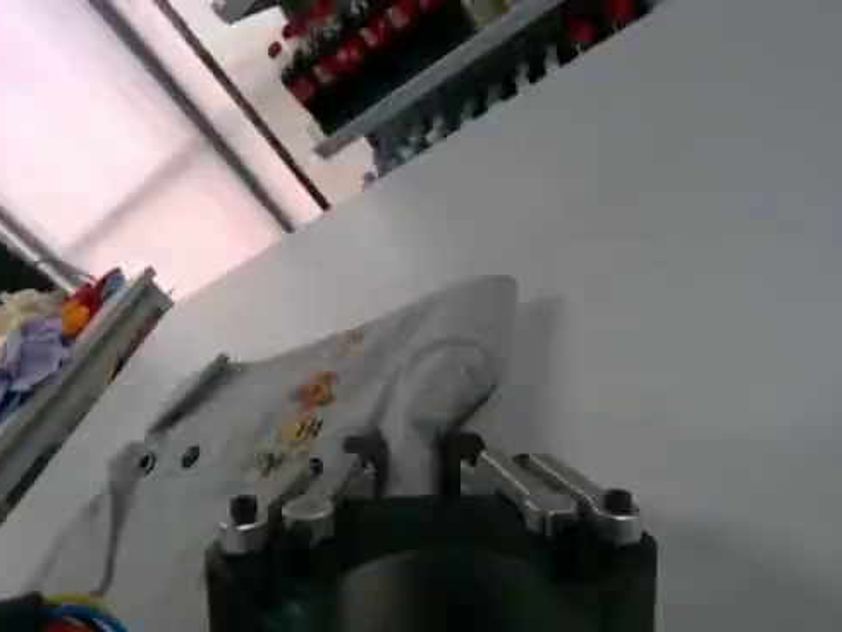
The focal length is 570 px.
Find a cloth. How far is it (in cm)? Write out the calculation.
Pixel: (35, 352)
Endpoints: (2, 352), (35, 386)
Apparent size = sqrt((35 - 2)^2 + (386 - 352)^2) = 47 px
True size ≈ 8.7 cm
Depth = focal length * true size / apparent size = 570 * 8.7 / 47 = 105.5 cm
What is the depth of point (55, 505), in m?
0.49
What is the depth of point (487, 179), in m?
0.40
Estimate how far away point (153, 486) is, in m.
0.36
